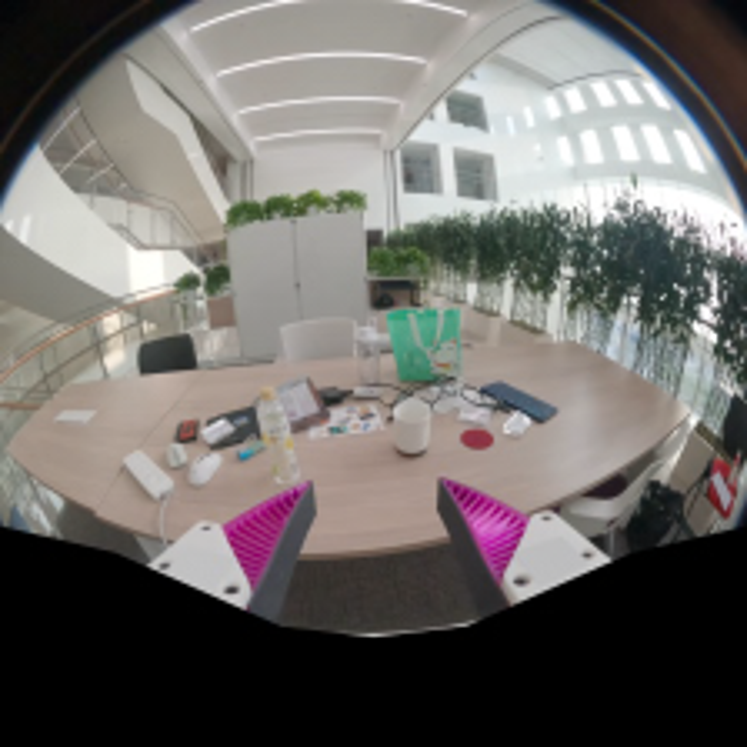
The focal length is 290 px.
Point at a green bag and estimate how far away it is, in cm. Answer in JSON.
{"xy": [425, 345], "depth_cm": 102.0}
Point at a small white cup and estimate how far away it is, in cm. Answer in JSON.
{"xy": [415, 425], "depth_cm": 64.4}
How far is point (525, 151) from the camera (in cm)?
512.6
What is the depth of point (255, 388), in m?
1.093
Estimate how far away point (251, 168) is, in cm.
707.7
